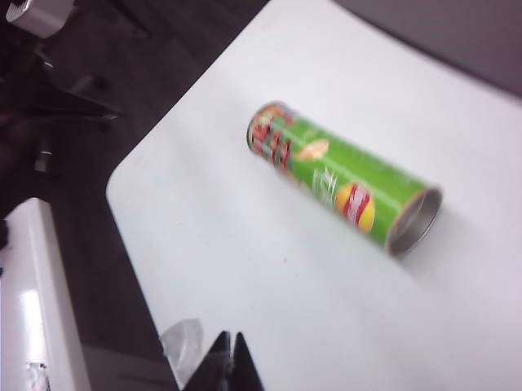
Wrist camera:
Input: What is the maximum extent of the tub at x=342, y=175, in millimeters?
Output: 215
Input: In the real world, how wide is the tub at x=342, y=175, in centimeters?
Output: 6.2
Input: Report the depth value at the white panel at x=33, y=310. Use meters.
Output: 0.474
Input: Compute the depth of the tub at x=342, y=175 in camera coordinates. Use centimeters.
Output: 33.1
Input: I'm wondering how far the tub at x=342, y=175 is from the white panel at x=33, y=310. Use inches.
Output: 16.8
